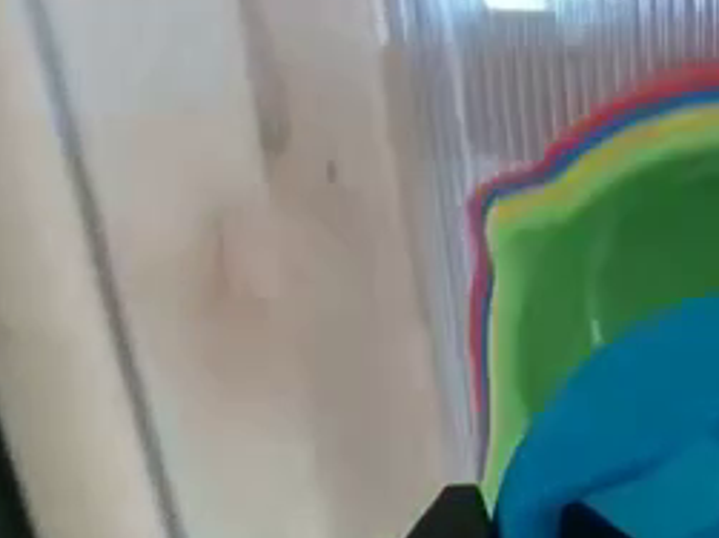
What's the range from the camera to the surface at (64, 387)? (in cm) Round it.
27 centimeters

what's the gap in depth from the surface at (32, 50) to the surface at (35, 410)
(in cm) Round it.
4 centimeters

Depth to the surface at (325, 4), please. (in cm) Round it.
21 centimeters

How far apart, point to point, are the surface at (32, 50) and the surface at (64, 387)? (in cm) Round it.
9 centimeters

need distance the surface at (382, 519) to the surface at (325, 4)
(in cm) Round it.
13 centimeters

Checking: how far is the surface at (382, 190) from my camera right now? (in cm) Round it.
22 centimeters

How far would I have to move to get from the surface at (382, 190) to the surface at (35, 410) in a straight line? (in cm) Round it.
13 centimeters

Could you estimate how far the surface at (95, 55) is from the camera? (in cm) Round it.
23 centimeters

